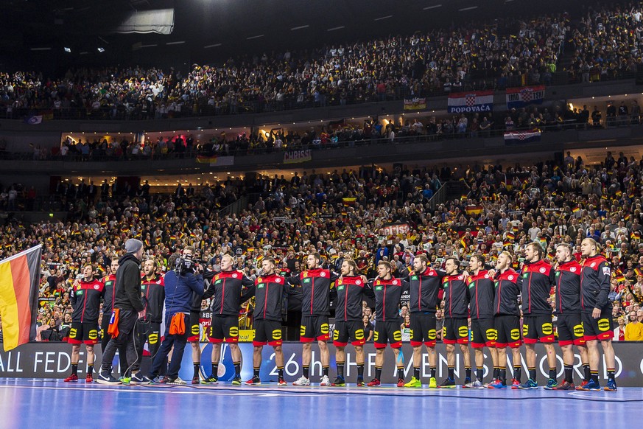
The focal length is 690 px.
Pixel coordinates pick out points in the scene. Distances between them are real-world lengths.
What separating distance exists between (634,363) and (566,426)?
341 inches

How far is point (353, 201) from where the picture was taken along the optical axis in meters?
36.2

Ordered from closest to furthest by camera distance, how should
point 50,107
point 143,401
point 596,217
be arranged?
point 143,401, point 596,217, point 50,107

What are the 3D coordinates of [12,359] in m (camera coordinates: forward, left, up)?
(17.70, 7.96, -3.72)

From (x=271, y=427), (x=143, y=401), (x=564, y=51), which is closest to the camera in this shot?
(x=271, y=427)

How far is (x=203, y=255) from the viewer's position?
2744 centimetres

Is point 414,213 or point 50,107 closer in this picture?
point 414,213

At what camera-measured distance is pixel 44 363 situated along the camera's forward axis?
1727 centimetres

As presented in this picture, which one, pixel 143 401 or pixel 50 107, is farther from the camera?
pixel 50 107

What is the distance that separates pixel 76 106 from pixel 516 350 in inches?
1662

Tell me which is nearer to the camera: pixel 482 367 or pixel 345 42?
pixel 482 367

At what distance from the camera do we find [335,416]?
7.33 m

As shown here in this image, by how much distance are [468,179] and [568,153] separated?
597 centimetres

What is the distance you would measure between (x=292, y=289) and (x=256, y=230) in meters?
18.9

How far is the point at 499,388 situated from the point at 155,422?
25.6ft

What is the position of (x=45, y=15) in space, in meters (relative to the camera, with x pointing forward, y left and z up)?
(49.91, 20.03, 14.39)

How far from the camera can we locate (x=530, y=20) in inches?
1769

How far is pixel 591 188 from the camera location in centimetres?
3003

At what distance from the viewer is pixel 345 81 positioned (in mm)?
45281

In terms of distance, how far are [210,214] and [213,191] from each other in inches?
199

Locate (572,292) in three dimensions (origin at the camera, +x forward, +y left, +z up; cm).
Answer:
(1249, -456, -141)

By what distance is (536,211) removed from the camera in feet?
92.0

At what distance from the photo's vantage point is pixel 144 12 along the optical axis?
5234 cm
